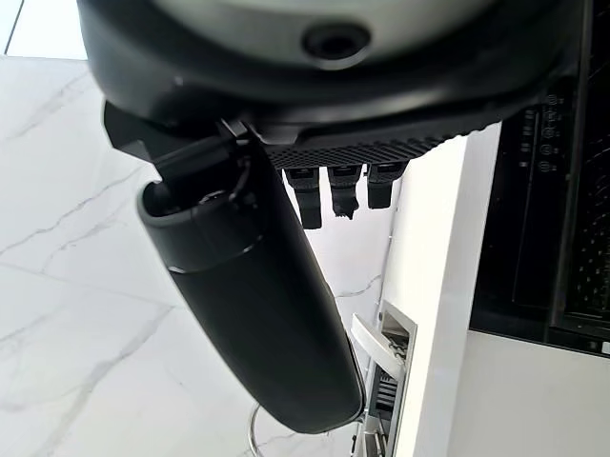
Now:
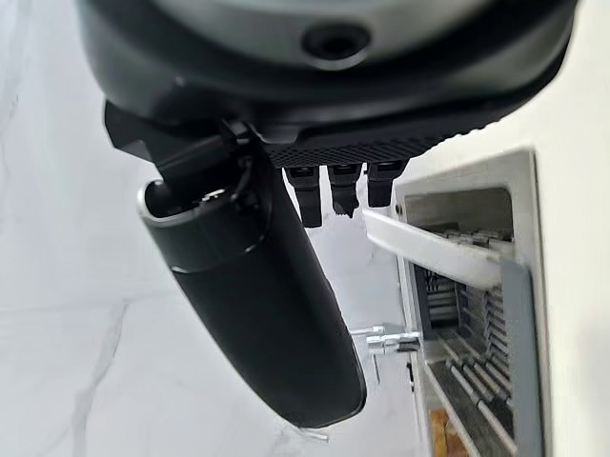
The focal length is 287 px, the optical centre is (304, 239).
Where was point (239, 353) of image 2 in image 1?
on the gripper
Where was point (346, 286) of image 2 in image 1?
hidden
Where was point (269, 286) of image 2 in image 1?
on the gripper
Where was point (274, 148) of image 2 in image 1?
on the gripper
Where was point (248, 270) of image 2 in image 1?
on the gripper
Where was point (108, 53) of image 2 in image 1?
on the gripper
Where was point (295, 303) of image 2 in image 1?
on the gripper
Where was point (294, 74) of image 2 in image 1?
on the gripper
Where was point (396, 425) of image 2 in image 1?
out of view
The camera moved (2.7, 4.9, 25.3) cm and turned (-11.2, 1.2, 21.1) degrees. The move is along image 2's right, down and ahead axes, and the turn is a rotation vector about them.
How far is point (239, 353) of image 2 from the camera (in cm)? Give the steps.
Match in image 1: it moves with the camera, so can't triangulate
Estimated depth ~ 7.1 cm
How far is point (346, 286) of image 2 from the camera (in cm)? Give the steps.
Match in image 1: hidden, so can't triangulate
Estimated depth ~ 61.9 cm
